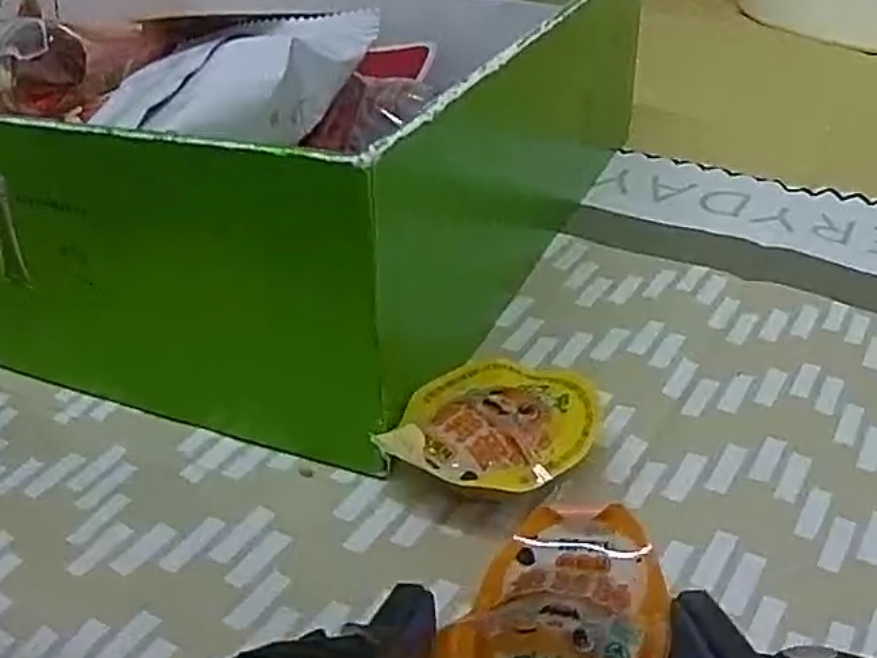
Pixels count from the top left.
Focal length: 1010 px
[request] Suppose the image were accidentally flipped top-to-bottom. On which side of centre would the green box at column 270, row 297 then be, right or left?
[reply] Left
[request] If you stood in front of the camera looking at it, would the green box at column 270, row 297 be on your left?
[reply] No
